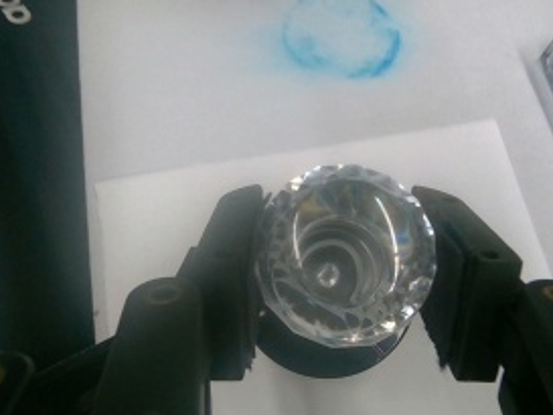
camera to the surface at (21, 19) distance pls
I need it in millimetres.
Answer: 223 millimetres
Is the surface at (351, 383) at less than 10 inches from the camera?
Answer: yes
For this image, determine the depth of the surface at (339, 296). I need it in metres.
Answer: 0.084 metres
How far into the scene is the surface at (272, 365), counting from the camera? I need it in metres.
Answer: 0.140 metres
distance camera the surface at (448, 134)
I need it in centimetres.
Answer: 16.4 centimetres
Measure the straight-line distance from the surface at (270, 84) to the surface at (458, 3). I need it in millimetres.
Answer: 90 millimetres
